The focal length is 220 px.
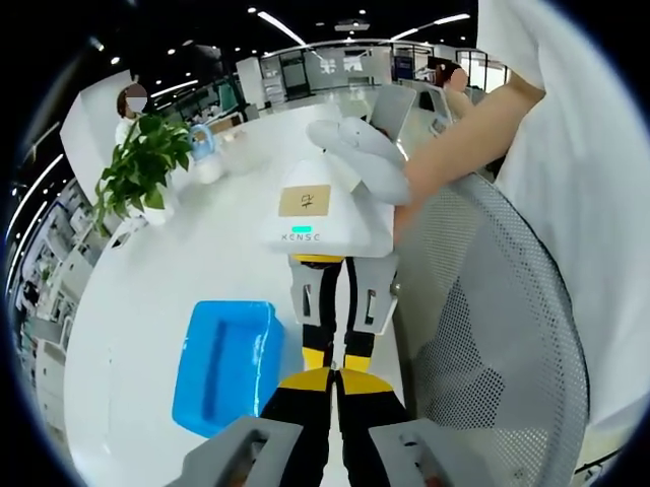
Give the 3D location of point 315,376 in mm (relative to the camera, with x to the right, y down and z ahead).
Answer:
(-10, 54, 93)

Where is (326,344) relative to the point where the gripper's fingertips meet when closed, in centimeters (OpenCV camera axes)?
(-1.1, 0.7, 5.2)

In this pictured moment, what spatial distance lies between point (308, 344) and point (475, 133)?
26.7cm

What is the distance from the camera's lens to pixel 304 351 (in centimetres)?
17.3

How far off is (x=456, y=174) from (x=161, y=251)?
2.010 feet

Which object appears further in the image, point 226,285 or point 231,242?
point 231,242

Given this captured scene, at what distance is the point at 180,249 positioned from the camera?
40.0 centimetres

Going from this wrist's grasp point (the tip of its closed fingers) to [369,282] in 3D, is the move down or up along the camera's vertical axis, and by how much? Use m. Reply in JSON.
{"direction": "up", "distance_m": 0.046}

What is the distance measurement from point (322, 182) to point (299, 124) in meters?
1.002

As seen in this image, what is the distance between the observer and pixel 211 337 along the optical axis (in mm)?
247

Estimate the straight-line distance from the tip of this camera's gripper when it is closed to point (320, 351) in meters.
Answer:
0.056

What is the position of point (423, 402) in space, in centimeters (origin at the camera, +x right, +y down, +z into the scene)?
(10.4, 16.5, 20.2)

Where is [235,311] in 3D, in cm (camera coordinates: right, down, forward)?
(-12.8, 6.1, 24.7)

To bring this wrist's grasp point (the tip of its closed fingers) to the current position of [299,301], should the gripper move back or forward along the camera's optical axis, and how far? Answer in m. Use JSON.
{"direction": "forward", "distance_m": 0.053}

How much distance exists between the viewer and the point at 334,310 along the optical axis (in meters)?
0.179

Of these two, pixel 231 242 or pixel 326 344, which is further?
pixel 231 242

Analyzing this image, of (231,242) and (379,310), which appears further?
(231,242)

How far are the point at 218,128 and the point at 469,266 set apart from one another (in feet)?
7.716

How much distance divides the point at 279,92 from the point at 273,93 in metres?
0.152

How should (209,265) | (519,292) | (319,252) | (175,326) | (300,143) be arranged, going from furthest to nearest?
(300,143), (209,265), (175,326), (519,292), (319,252)

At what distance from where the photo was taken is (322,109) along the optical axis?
3.415ft

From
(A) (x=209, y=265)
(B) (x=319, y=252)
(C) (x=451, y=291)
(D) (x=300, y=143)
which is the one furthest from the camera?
(D) (x=300, y=143)

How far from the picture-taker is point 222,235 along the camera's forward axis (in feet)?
1.309

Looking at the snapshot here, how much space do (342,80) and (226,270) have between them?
19.278 ft

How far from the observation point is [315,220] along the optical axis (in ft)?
0.292

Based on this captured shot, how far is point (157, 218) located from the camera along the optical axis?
479 mm

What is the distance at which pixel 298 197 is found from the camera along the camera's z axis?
92mm
